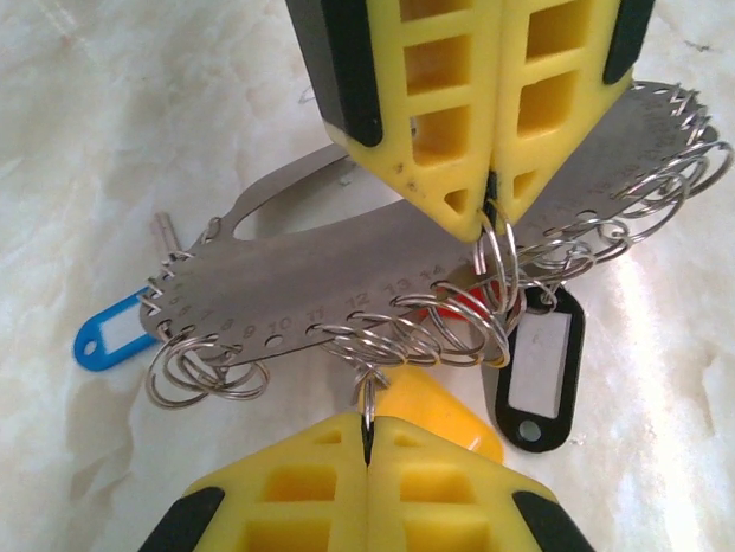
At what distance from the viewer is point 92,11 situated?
26.3cm

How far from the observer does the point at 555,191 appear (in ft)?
0.379

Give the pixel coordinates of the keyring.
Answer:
(289, 287)

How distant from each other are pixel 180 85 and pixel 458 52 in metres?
0.198

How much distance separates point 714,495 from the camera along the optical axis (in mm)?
126

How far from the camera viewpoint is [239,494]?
65 millimetres

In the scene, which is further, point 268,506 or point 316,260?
point 316,260

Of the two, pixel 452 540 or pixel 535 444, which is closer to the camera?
pixel 452 540

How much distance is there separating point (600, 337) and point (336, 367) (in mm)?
86

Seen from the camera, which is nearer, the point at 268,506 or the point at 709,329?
the point at 268,506

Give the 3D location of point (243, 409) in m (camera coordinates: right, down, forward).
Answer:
(-0.041, 0.044, 0.154)

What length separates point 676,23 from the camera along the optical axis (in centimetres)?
20.0

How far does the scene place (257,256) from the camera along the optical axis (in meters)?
0.133

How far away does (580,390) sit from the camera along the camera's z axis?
0.467 ft

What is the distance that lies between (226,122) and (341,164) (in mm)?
62

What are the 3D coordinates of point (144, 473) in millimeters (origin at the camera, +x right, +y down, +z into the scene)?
(-72, 64, 149)

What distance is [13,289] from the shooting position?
0.187 m

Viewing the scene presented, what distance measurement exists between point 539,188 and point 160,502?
0.143 m
